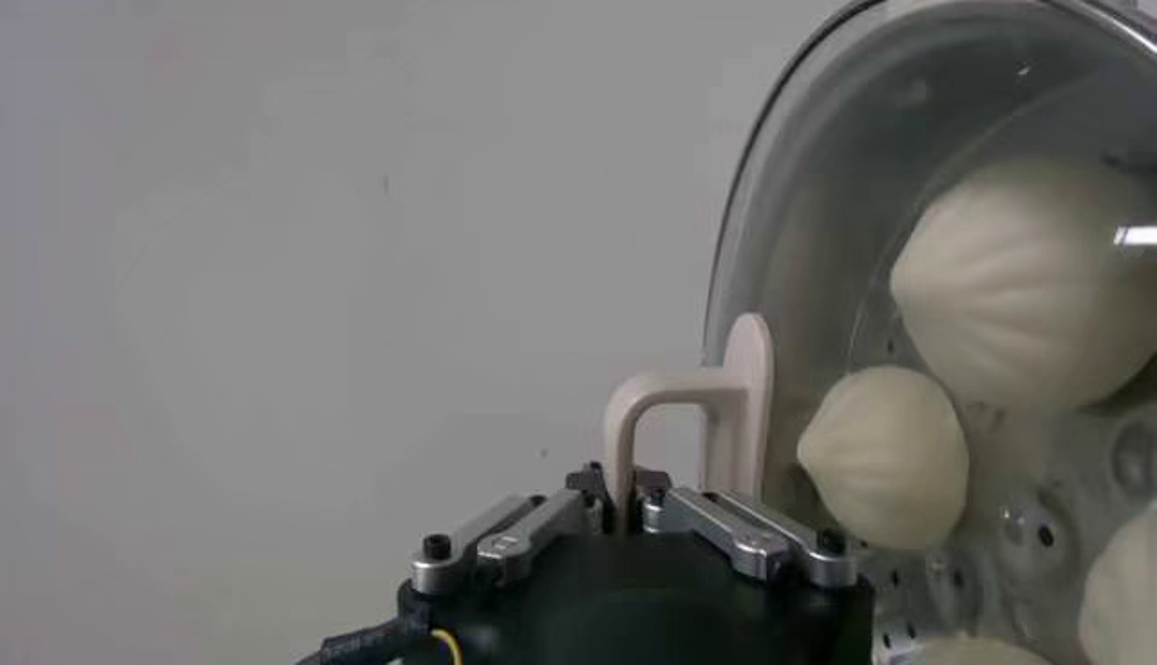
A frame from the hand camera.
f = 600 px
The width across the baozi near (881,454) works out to 6.2cm.
